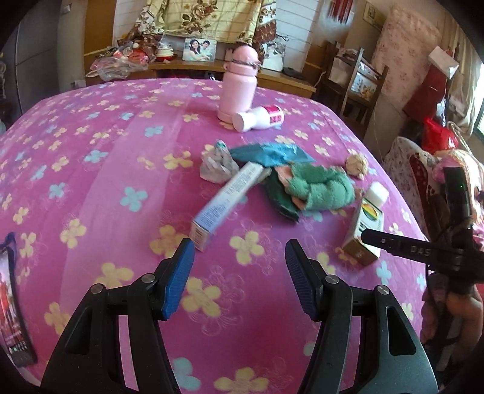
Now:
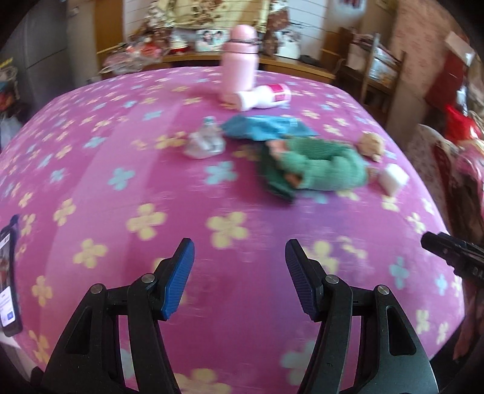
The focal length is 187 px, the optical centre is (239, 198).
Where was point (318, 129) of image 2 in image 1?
[310, 150]
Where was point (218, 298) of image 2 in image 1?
[248, 307]
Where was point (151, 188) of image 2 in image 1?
[168, 210]
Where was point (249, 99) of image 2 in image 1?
[248, 120]
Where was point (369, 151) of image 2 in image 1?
[355, 171]
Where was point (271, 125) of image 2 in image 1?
[279, 152]
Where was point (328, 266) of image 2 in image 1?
[328, 270]
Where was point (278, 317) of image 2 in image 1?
[297, 317]
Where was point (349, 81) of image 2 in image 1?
[330, 94]
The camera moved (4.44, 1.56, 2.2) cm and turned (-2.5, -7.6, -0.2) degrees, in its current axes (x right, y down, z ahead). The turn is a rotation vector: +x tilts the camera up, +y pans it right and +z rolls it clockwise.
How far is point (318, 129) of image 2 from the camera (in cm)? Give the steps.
In image 1: (310, 150)
Lens distortion: too large to triangulate
Depth ≈ 31.6 cm
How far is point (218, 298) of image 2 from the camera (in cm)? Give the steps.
In image 1: (248, 307)
Lens distortion: too large to triangulate
Depth ≈ 13.1 cm
